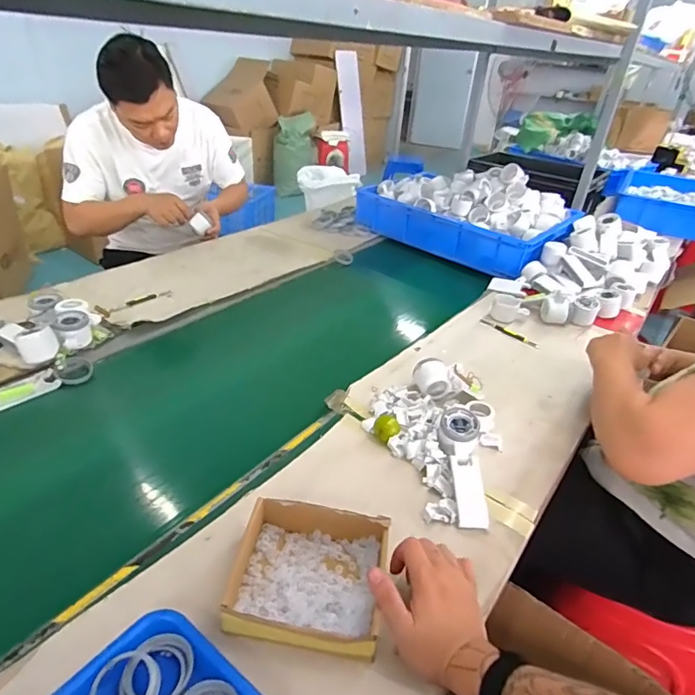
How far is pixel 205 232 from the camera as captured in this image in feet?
5.020

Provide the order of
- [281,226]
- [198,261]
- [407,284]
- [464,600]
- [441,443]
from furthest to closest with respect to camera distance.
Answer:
[281,226] → [407,284] → [198,261] → [441,443] → [464,600]

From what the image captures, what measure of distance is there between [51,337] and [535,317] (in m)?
1.052

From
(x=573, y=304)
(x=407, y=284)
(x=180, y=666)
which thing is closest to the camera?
(x=180, y=666)

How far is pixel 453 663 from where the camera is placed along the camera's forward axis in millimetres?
455

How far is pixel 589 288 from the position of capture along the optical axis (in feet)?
4.244

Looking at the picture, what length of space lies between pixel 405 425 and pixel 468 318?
1.595 feet

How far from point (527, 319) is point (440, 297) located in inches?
11.25

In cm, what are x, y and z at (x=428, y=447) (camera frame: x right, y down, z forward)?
(12.3, 15.2, 73.1)

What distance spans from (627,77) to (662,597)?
1608 millimetres

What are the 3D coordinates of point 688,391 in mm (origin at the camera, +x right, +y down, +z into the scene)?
(421, 54, 594)

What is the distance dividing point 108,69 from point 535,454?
1.405 meters

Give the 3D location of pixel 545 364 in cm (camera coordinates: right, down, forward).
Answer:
(42.6, 3.6, 103.6)

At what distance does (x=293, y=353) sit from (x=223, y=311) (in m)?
0.195

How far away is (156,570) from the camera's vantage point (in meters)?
0.551

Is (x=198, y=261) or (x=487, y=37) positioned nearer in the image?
(x=487, y=37)

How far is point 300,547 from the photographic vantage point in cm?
58.0

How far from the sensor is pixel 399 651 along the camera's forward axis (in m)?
0.475

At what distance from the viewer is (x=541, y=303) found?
3.947 feet

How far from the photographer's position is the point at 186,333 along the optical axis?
1.009 metres

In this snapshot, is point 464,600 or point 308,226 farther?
point 308,226

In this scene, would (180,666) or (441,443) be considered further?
(441,443)

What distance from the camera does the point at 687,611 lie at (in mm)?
807
